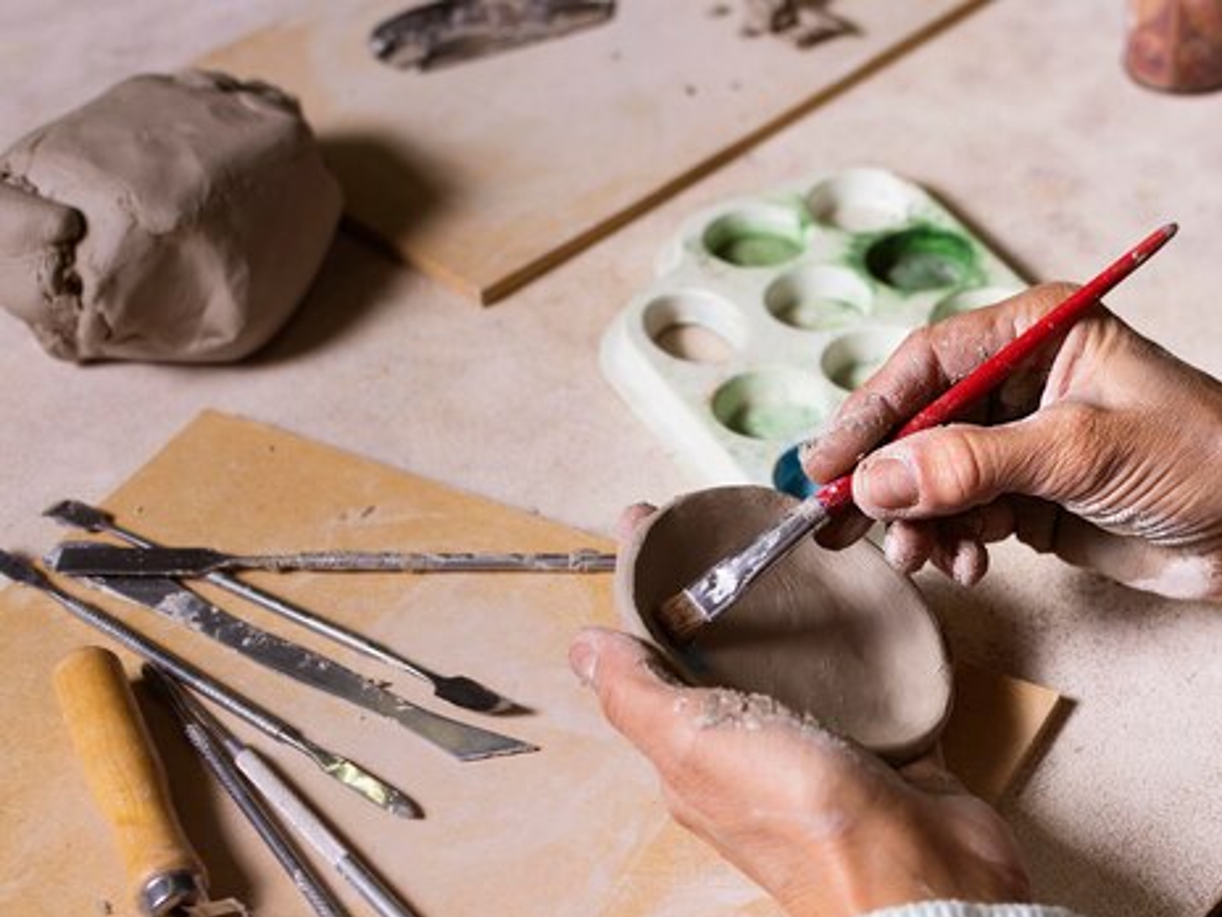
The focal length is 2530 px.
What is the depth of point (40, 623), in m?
0.79
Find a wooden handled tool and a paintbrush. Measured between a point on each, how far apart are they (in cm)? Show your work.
Wooden handled tool: at (143, 833), depth ≈ 71.0 cm
Paintbrush: at (838, 488), depth ≈ 74.3 cm
Gap in the image plane ≈ 21.9 cm
Depth gap = 74.3 - 71.0 = 3.3 cm
Total distance = √(gap in the image plane² + depth gap²) = √(21.9² + 3.3²) = 22.1 cm
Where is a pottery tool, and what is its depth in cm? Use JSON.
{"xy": [325, 559], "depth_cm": 80.1}
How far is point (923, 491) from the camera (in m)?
0.73
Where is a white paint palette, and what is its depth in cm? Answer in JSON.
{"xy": [791, 317], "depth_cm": 91.1}
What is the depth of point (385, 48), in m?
1.03
